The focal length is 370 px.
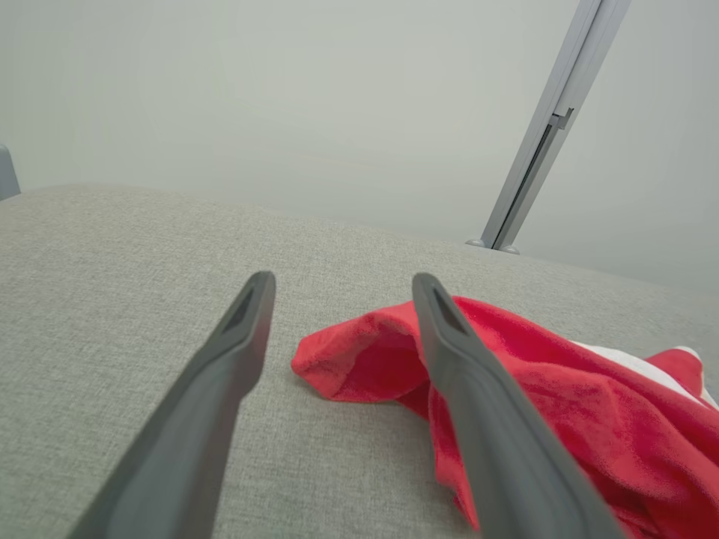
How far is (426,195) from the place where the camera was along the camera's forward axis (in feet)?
2.201

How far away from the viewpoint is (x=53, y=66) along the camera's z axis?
1.951 ft

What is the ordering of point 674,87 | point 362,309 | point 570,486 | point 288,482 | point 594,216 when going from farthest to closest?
point 594,216, point 674,87, point 362,309, point 288,482, point 570,486

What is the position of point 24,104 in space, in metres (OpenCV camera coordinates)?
(-0.621, -0.306, 0.636)

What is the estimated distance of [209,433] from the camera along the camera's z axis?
62 millimetres

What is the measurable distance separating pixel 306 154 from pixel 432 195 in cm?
23.8

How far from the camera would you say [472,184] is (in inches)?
25.69

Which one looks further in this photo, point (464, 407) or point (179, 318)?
point (179, 318)

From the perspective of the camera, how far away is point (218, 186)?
2.273 feet

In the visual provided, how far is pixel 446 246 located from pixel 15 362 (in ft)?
1.133

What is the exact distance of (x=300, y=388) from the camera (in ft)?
0.658

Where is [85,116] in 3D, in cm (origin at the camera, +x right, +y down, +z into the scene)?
(-50.0, -27.9, 63.9)

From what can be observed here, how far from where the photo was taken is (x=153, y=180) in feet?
2.278

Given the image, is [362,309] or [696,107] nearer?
[362,309]

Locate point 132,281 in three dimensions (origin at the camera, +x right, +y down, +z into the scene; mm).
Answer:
(-156, 8, 248)

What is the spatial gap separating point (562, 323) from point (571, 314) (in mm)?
22

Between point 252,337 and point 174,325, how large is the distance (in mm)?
169

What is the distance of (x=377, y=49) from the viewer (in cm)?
55.1

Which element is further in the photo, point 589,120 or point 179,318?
point 589,120

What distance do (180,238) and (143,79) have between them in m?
0.469

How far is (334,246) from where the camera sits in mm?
342

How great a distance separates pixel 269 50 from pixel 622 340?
59.8 centimetres

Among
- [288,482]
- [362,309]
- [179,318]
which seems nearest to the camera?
[288,482]
